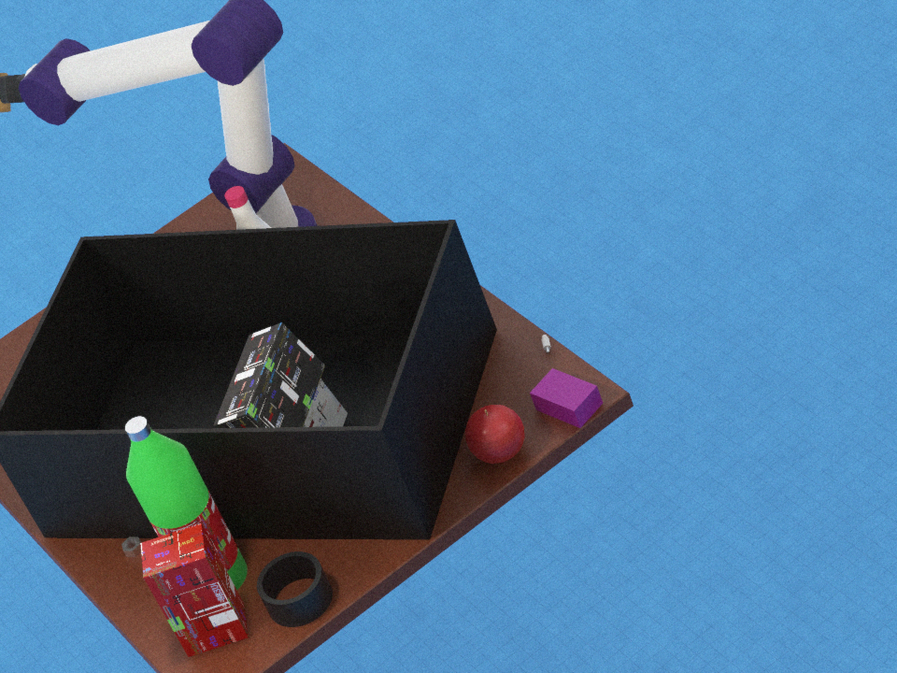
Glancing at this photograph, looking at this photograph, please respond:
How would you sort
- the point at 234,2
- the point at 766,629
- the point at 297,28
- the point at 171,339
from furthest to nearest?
the point at 297,28
the point at 766,629
the point at 171,339
the point at 234,2

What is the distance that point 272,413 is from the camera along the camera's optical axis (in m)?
3.405

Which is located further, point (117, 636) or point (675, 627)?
point (117, 636)

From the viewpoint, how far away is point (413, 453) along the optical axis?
3362 millimetres

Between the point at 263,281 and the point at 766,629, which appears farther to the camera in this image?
the point at 766,629

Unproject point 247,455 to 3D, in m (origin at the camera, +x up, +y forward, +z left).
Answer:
(-0.160, 3.373, 0.270)

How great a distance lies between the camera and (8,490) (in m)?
3.726

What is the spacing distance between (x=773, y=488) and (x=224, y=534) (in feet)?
4.317

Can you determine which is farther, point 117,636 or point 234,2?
point 117,636

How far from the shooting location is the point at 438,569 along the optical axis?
14.686 ft

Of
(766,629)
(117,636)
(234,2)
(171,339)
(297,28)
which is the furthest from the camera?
(297,28)

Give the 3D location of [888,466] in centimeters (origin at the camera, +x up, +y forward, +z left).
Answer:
(-22.5, 434.8, -76.0)

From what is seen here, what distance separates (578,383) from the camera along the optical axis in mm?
3491

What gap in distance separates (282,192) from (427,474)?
2.160 feet

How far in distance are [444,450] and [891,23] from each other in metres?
2.131

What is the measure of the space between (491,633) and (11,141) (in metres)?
2.078

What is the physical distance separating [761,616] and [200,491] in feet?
4.049

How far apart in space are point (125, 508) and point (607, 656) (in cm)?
104.5

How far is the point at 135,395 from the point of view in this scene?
149.28 inches

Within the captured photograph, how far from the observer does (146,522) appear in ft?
11.618

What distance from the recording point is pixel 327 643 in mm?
4426

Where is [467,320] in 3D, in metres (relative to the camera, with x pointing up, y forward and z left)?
(0.023, 3.562, -0.027)

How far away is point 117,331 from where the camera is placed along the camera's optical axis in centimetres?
382.8
